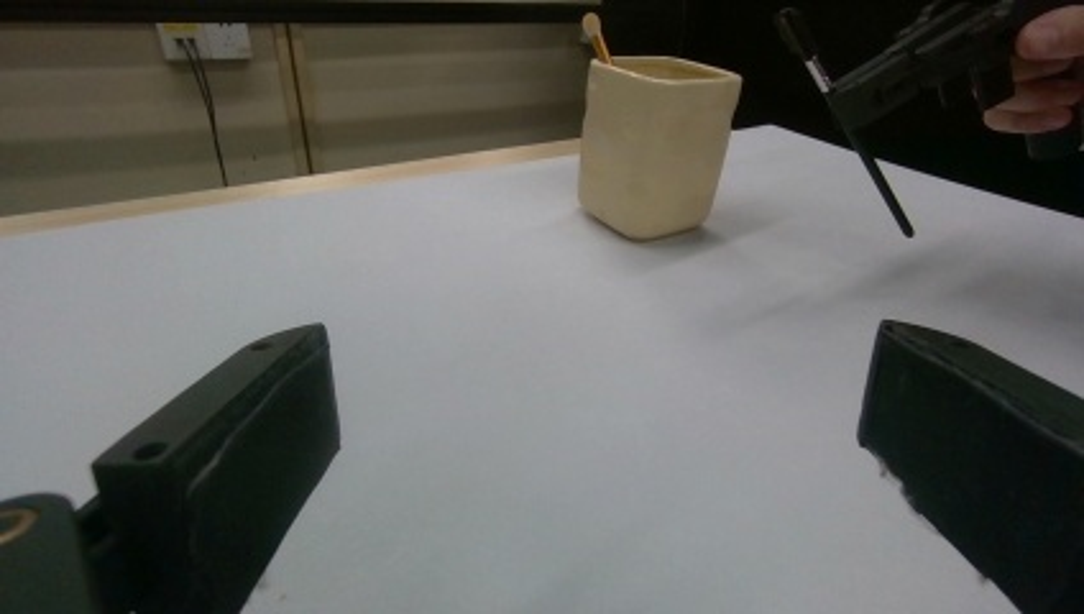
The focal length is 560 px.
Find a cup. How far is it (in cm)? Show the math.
Position in the image: (655, 147)
Endpoints: (584, 122), (723, 155)
Size in pixels = √((723 - 584)² + (155 - 122)²) = 143 px
Real size ≈ 9.8 cm
Distance from the camera = focal length × real size / size in pixels = 560 × 9.8 / 143 = 38.4 cm
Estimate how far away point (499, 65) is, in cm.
167.0
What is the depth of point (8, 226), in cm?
40.2
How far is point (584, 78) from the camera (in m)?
1.878
